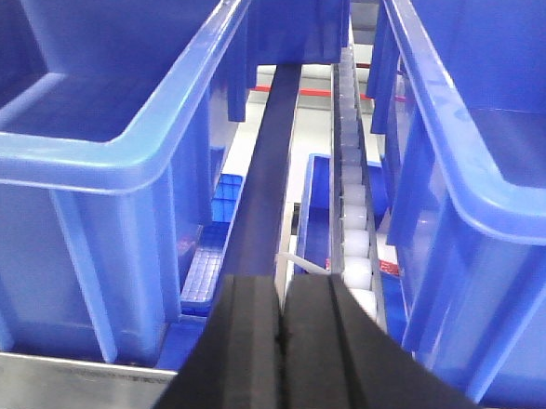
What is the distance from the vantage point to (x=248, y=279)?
0.352 feet

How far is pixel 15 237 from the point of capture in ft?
0.76

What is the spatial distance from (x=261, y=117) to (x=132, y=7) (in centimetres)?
22.4

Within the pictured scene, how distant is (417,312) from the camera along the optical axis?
27.1 centimetres

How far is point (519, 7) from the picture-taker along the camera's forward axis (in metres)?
0.53

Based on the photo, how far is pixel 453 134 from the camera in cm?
21.4

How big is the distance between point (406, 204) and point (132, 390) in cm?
22.5

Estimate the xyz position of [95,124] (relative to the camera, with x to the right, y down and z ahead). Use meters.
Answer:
(-0.209, -0.095, 0.543)

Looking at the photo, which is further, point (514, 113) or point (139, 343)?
point (514, 113)

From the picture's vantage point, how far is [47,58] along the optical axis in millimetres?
649

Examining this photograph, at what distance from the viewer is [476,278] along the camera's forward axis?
0.683 ft

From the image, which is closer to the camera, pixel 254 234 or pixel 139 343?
pixel 139 343

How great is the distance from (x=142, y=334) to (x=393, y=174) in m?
0.25

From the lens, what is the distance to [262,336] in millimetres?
87

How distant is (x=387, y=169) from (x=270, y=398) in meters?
0.42

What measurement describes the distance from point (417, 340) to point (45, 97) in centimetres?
53.8

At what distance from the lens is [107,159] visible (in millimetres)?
190

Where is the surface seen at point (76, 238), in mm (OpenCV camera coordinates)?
(-94, 16, 223)

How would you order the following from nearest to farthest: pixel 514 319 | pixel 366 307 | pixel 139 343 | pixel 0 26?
1. pixel 514 319
2. pixel 139 343
3. pixel 366 307
4. pixel 0 26

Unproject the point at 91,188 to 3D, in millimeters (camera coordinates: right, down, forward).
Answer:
(-76, -7, 194)

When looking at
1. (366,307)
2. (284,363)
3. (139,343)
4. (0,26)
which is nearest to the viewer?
(284,363)

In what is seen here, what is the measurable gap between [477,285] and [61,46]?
62.6 cm
